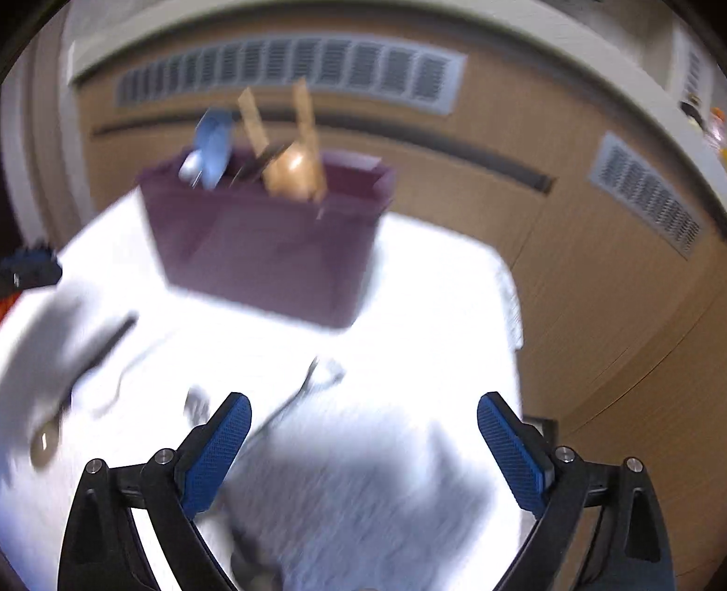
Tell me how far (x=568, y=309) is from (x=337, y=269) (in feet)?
1.387

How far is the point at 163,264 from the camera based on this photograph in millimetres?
201

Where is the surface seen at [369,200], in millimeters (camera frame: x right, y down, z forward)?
(5, -73, 213)

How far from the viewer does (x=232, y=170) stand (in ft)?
0.699

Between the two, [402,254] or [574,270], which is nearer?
[402,254]

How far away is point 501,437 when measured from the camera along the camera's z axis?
8.1 centimetres

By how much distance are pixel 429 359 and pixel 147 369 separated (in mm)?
213

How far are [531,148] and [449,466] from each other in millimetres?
342

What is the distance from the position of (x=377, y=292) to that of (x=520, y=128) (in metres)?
0.261

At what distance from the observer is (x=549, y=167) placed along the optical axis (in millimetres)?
276

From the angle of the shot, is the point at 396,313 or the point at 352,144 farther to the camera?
the point at 352,144

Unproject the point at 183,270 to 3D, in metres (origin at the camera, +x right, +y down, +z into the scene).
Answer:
(-0.147, -0.022, 0.201)

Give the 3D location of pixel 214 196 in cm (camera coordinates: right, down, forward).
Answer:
(-9.0, -6.1, 15.1)

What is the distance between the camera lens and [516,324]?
1.206ft

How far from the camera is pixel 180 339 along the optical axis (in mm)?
184

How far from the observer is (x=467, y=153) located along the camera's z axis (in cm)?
30.6

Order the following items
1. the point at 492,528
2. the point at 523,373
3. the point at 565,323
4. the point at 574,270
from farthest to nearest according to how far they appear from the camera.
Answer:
the point at 523,373, the point at 565,323, the point at 574,270, the point at 492,528

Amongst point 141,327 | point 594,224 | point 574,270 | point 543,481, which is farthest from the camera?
point 574,270

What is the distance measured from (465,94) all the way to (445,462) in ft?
1.163

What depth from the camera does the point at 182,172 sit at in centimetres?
19.5

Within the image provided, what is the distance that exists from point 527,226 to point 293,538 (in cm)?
41.0

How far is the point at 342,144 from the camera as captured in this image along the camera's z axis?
1.079 ft

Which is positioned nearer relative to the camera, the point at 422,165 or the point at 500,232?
the point at 422,165
